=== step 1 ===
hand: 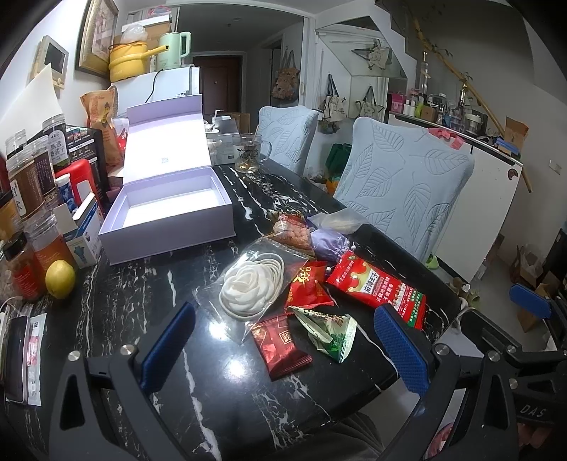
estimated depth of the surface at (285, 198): 47.2 centimeters.
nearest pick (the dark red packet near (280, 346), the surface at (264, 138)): The dark red packet near (280, 346).
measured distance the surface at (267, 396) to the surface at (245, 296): 10.9 centimeters.
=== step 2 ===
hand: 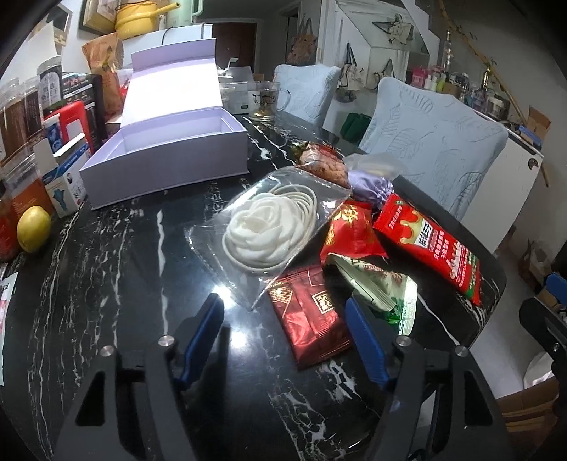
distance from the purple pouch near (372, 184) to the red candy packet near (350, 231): 8.6 centimeters.
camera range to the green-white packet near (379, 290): 12.3 centimeters.
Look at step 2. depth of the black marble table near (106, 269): 14.2 centimeters.
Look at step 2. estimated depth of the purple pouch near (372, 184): 21.1 centimeters.
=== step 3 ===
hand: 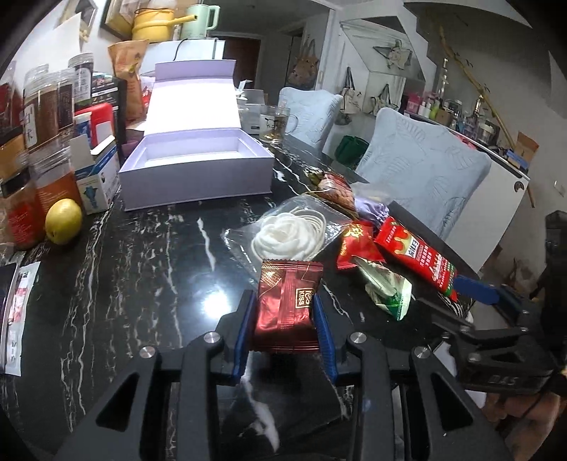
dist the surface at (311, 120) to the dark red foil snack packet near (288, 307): 86.2 centimeters.
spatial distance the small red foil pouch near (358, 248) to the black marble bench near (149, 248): 21.9 centimeters.
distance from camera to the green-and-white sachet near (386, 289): 17.3 centimeters.
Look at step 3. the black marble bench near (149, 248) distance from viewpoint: 19.9 centimeters.
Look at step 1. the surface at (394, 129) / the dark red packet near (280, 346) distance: 72.6 centimeters.
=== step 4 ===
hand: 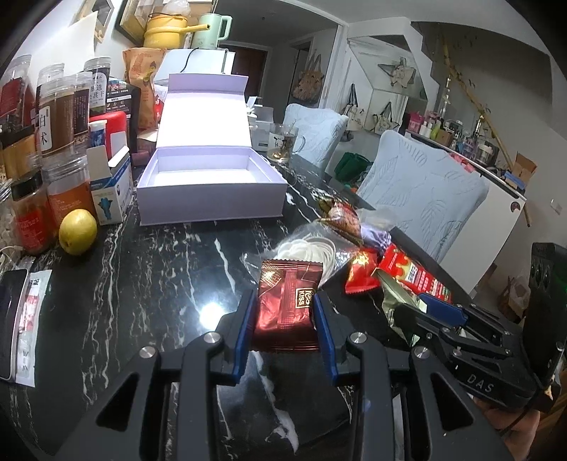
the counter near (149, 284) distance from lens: 18.9 centimeters.
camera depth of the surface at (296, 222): 34.6 centimeters.
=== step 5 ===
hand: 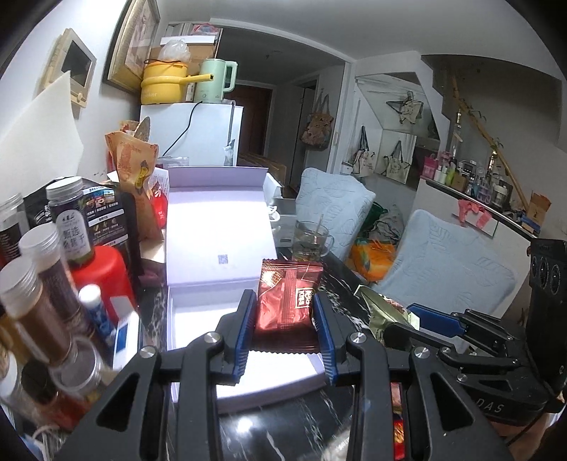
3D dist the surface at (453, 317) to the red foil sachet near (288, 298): 14.2 centimeters.
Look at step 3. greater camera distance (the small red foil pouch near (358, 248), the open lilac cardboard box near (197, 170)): The open lilac cardboard box.
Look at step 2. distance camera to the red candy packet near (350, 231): 15.8 centimeters.
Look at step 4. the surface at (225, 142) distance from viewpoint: 44.9 centimeters.
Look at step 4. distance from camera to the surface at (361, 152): 231.8 centimeters.
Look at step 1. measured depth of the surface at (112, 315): 19.7 centimeters.
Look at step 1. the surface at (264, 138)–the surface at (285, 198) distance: 66.1 centimeters.
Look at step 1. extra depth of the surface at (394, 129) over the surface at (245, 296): 36.4 centimeters.
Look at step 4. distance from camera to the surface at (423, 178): 58.1 centimeters.
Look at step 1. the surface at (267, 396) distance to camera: 15.3 centimeters.
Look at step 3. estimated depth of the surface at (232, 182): 29.0 centimeters.
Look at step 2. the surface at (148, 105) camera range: 32.7 centimeters.
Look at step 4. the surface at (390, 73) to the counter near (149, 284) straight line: 292.5 centimeters.
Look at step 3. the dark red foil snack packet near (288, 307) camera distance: 12.1 centimeters.
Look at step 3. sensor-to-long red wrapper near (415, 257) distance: 22.4 centimeters.
